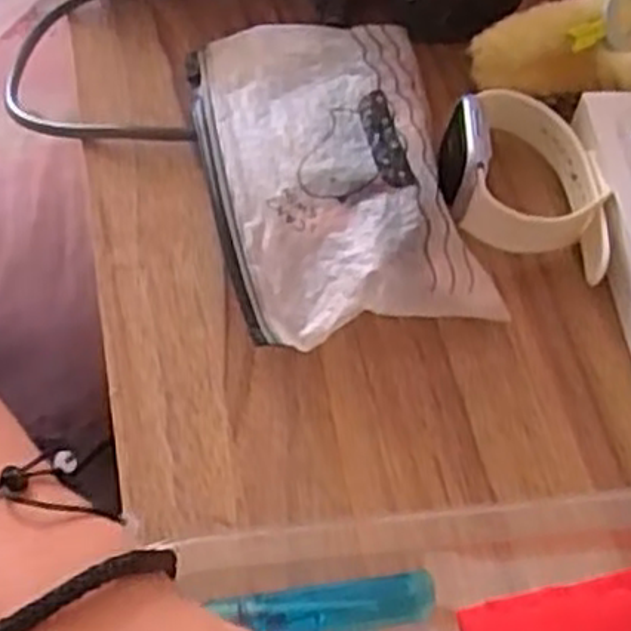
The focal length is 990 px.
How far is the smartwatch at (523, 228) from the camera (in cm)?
39.7
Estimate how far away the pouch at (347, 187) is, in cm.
40.6
